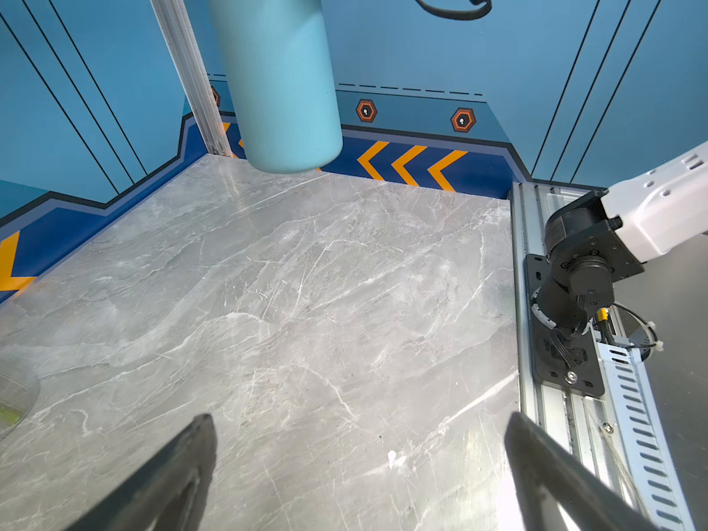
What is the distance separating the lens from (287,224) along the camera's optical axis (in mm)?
546

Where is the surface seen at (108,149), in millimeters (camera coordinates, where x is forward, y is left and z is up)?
(575, 467, 207)

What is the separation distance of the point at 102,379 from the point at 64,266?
0.253 metres

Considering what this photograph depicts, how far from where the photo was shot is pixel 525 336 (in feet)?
1.230

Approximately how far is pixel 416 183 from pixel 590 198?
41.8 centimetres

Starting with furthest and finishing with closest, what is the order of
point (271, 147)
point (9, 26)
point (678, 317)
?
point (9, 26), point (678, 317), point (271, 147)

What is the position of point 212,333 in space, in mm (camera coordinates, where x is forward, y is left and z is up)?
(399, 186, -84)

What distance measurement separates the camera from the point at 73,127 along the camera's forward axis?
51.9 cm

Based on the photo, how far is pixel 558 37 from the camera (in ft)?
1.458

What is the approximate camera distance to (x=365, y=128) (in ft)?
2.118

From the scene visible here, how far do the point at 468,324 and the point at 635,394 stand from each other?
7.22 inches

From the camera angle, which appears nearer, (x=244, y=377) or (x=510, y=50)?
(x=244, y=377)

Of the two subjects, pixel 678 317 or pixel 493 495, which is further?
pixel 678 317

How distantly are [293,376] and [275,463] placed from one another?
82 millimetres

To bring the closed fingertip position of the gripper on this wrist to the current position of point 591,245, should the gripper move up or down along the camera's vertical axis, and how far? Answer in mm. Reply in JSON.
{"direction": "up", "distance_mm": 67}

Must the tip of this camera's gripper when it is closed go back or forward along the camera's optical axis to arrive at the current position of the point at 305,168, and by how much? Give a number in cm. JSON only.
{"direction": "forward", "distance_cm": 17.6}

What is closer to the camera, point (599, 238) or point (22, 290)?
point (599, 238)

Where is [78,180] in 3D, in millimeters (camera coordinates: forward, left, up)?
(542, 492, 142)

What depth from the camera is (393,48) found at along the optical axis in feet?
1.741

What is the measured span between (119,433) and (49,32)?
1.870ft

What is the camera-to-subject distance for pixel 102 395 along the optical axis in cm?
35.1

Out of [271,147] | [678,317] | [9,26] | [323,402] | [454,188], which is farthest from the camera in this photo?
[454,188]

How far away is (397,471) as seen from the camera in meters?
0.288

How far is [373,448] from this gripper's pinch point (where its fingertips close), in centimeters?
24.1

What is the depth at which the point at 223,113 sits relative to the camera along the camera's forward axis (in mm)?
743

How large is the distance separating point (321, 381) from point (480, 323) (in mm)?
217

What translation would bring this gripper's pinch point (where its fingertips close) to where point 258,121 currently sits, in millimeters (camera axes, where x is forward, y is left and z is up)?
(154, 81, 161)
